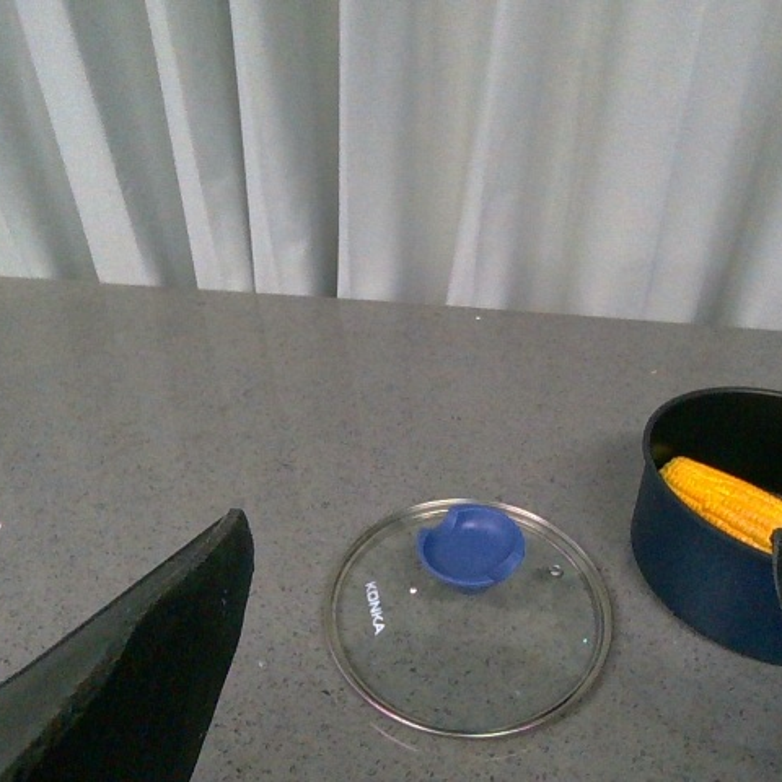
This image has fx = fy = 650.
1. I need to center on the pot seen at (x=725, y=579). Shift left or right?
right
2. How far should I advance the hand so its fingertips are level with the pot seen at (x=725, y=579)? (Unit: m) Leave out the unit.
0.172
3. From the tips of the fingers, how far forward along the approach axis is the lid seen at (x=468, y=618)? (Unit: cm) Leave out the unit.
18.9
